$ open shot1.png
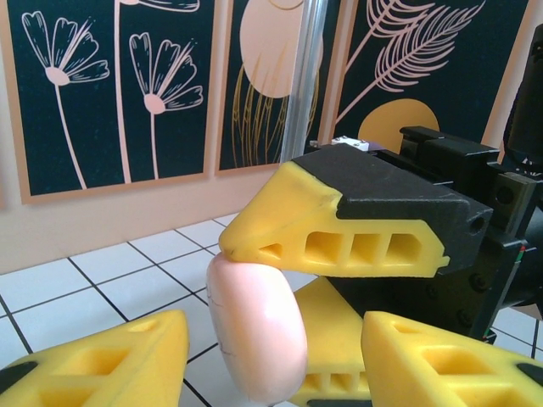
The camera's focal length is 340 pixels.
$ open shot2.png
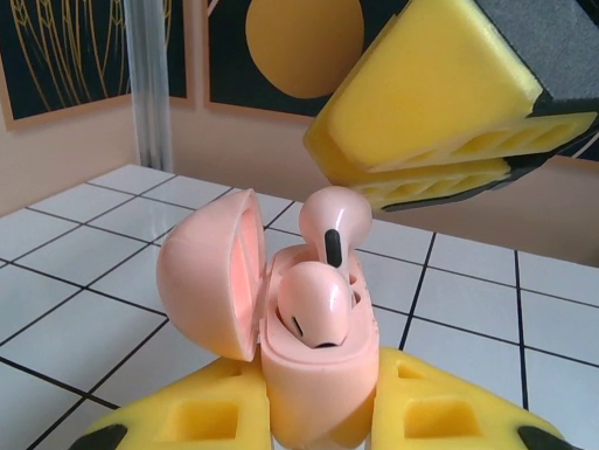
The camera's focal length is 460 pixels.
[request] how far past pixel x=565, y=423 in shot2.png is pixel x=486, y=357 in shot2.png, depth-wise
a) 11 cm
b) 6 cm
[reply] b
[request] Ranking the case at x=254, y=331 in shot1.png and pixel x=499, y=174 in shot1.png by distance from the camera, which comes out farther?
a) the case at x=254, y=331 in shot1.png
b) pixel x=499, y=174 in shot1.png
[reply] b
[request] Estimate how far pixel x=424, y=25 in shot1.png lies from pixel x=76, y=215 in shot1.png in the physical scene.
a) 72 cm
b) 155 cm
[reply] a
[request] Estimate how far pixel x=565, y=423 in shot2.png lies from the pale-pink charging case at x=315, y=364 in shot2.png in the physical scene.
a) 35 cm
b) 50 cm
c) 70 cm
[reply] a
